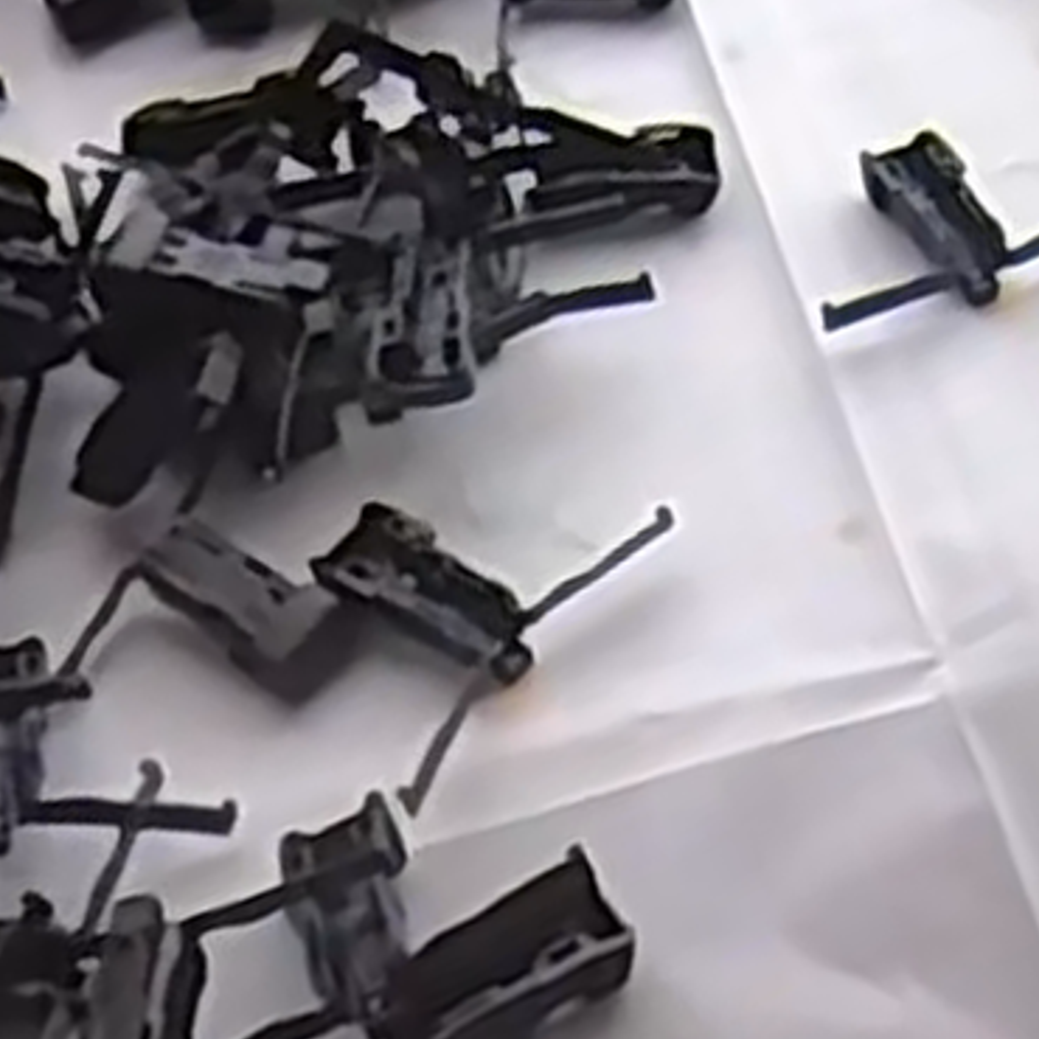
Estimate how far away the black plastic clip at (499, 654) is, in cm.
44.0
